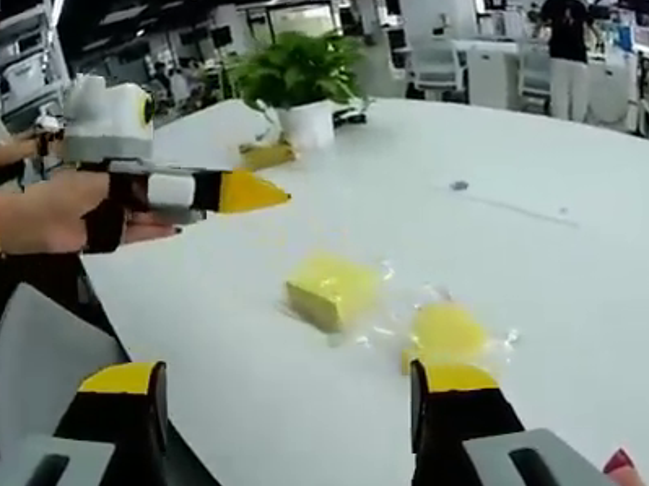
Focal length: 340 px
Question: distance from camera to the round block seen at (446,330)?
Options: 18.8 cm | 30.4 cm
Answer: 30.4 cm

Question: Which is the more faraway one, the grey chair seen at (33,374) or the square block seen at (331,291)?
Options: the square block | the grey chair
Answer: the square block

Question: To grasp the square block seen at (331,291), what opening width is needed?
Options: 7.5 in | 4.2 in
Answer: 4.2 in

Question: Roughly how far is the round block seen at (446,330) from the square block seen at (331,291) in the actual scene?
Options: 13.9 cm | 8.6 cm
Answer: 13.9 cm

